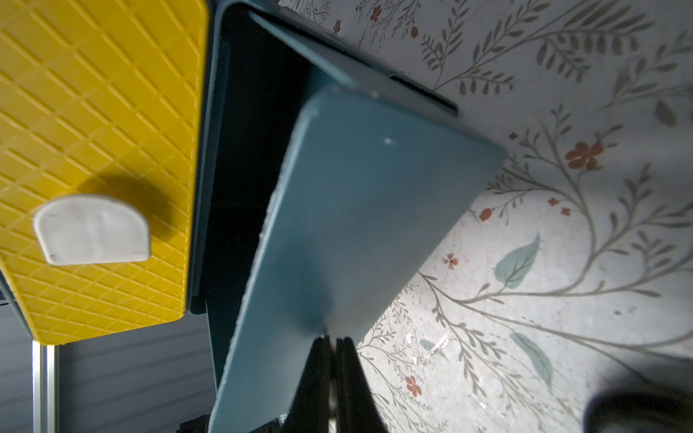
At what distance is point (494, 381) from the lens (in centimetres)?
14.4

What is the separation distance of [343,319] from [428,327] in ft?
0.388

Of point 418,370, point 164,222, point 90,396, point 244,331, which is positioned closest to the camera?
point 244,331

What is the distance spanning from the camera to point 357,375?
0.234ft

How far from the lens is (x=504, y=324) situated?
0.140m

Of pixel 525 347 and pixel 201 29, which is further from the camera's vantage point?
pixel 525 347

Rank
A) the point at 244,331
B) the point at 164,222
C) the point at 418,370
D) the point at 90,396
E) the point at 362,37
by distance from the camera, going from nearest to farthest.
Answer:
the point at 244,331 < the point at 164,222 < the point at 418,370 < the point at 362,37 < the point at 90,396

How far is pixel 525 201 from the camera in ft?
0.439

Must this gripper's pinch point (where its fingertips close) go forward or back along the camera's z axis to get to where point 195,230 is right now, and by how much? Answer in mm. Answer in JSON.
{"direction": "forward", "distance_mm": 38}

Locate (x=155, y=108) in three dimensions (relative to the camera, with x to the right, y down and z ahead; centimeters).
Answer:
(-6.7, -3.6, 9.0)

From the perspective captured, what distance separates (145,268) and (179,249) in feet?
0.069

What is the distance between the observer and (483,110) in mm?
153

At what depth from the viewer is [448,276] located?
0.556ft

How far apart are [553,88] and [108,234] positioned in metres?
0.221

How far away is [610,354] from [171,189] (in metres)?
0.207

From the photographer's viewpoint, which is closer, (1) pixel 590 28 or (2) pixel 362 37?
(1) pixel 590 28

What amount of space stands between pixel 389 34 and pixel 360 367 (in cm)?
25.0

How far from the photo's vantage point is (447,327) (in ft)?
0.554

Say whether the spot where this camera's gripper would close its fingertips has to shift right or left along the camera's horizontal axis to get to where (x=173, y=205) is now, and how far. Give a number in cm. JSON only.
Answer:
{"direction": "left", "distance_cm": 7.9}

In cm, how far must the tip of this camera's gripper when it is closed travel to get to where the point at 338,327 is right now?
0.8

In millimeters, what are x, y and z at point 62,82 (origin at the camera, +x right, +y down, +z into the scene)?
(-85, -38, 75)

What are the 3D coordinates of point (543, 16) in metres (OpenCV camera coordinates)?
(0.111, -0.097, 0.129)

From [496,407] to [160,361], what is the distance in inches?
29.50

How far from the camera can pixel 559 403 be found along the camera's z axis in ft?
0.391

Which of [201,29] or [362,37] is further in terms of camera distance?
[362,37]

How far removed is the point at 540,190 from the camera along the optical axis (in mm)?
128

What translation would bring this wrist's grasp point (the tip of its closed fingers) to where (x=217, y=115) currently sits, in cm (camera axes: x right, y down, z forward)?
(-5.1, -8.9, 0.8)
